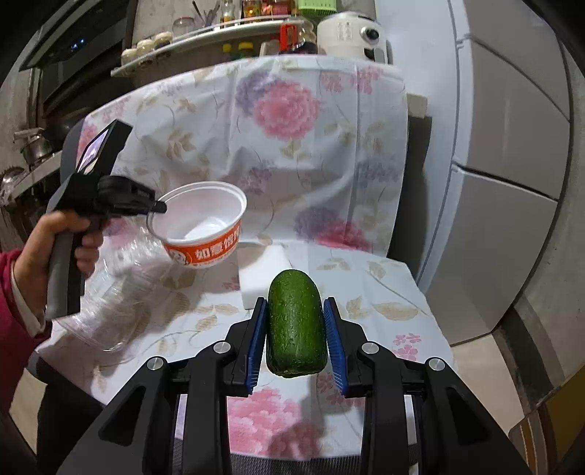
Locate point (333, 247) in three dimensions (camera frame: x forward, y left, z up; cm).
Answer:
(39.8, -6.9, 0.4)

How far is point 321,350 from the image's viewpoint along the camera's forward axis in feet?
0.33

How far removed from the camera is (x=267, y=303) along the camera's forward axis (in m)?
0.12

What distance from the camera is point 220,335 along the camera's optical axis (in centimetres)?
22.8

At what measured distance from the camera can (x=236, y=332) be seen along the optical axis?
90 millimetres

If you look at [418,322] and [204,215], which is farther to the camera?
[204,215]

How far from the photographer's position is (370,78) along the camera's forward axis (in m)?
0.29

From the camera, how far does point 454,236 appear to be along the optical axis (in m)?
0.38

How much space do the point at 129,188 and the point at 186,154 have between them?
7.71 inches

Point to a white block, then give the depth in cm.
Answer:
[263,274], 28.0 cm

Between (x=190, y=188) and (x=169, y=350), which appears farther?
(x=190, y=188)

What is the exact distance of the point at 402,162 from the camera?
32.6 cm

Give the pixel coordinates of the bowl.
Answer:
(205,234)

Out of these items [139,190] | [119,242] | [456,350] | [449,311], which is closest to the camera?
[139,190]

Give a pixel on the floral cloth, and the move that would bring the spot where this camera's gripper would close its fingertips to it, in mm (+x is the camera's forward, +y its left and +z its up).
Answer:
(365, 288), offset (158, -94, -16)

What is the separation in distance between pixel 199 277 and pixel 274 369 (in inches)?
9.88

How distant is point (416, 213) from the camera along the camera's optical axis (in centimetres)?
50.6

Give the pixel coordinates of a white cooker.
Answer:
[347,33]

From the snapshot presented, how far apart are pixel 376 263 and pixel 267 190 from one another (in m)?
0.22

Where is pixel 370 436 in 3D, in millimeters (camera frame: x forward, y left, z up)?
(41, -20, -49)

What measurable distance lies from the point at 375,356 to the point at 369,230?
35.0 cm
